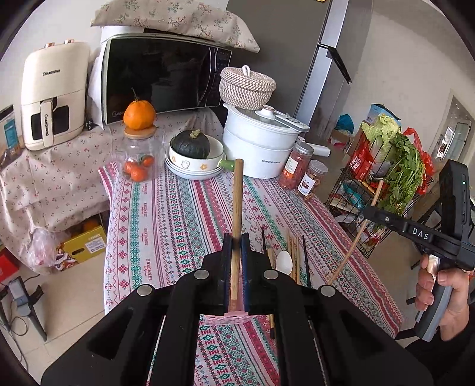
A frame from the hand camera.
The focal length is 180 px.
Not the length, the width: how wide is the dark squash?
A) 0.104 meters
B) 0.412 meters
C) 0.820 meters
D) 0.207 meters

A

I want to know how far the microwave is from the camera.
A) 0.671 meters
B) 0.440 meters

B

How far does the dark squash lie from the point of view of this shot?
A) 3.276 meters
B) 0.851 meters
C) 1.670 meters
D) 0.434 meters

D

